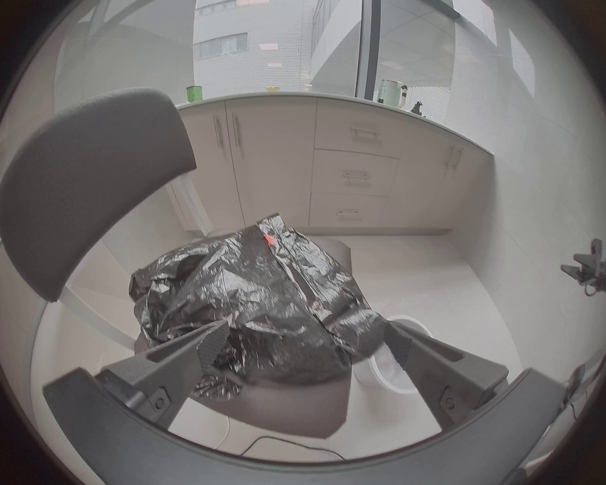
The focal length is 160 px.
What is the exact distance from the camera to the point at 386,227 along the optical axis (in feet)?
3.403

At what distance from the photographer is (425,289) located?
798 millimetres

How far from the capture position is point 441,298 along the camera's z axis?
0.748 m

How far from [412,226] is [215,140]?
1.320 metres

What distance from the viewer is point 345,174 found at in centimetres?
77.2

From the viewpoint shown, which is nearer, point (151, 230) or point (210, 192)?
point (151, 230)

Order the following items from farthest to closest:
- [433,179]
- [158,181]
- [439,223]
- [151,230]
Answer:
[439,223], [433,179], [151,230], [158,181]

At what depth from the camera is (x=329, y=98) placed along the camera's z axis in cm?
52.4

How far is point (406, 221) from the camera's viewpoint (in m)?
1.007

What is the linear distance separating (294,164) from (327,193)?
23.8 cm

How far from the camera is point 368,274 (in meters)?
0.876

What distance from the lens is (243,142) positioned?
0.634m

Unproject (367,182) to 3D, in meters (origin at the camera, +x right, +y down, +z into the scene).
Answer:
(0.353, -0.323, 0.807)

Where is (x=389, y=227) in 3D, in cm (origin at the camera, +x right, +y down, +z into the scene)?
(61.8, -11.0, 104.9)

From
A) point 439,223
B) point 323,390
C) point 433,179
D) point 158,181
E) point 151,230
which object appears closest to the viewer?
point 323,390

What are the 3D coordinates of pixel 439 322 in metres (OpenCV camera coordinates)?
(0.734, 0.418, 0.645)

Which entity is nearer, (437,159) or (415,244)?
(437,159)

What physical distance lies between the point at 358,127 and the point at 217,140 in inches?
24.74

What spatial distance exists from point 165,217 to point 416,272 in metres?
1.514

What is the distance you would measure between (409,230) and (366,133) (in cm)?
86.4

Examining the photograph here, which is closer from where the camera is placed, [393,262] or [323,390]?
[323,390]

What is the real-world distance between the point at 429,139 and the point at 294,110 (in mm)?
696

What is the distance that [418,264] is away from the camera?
0.942 metres
